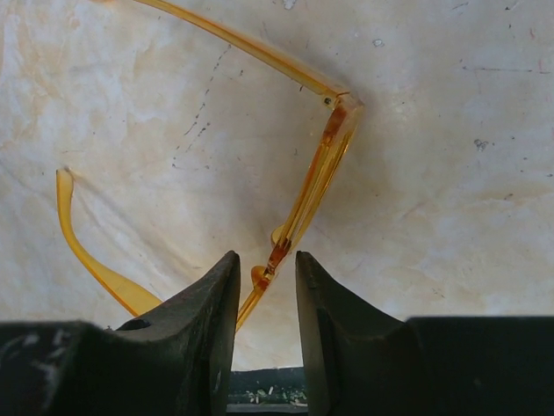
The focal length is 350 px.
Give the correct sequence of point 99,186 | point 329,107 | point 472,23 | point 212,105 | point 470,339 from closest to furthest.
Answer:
point 470,339 → point 472,23 → point 329,107 → point 212,105 → point 99,186

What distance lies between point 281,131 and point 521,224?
3.91 inches

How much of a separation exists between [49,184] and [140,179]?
0.276ft

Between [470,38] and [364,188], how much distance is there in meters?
0.06

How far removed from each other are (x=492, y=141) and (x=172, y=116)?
0.14 m

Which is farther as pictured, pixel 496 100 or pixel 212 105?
pixel 212 105

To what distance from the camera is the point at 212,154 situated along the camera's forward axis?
169 mm

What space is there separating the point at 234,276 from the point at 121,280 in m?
0.14

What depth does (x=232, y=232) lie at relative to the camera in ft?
0.59

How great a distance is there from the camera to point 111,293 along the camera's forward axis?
237mm

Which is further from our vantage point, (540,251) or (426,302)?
(426,302)

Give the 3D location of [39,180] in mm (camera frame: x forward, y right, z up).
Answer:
(233, -163, 19)

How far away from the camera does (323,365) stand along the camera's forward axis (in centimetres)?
7.1

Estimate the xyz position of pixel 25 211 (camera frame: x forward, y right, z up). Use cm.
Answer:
(25.1, -18.5, -0.3)

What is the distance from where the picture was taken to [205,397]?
7.1 cm

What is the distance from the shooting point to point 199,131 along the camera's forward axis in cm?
16.8

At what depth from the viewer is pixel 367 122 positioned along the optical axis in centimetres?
13.5

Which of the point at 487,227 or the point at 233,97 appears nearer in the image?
the point at 487,227

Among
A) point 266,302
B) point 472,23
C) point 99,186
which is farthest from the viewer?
point 99,186

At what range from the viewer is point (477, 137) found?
0.397 feet

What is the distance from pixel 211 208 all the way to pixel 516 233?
134 mm

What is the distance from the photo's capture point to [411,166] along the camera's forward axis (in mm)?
133

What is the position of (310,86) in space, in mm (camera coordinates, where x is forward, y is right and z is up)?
(140, 14, 49)
